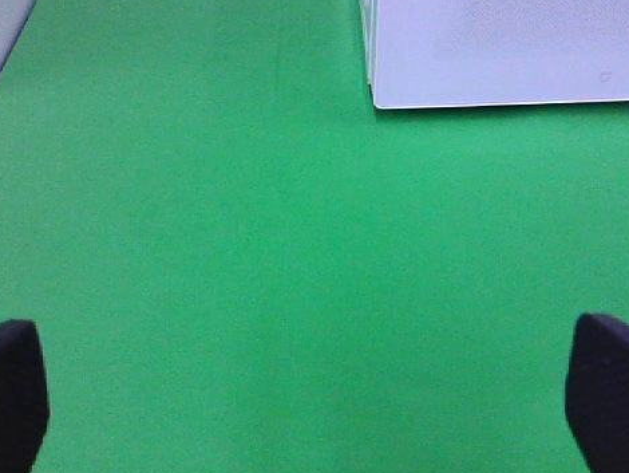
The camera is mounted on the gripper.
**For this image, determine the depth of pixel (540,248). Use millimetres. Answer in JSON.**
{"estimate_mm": 423}

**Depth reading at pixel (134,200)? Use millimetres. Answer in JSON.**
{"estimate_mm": 480}

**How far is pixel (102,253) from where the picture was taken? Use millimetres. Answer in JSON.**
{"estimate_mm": 451}

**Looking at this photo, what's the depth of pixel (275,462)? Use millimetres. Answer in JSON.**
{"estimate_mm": 353}

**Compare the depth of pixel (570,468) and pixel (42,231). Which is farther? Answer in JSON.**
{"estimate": "pixel (42,231)"}

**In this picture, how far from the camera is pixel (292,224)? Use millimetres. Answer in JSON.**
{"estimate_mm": 453}

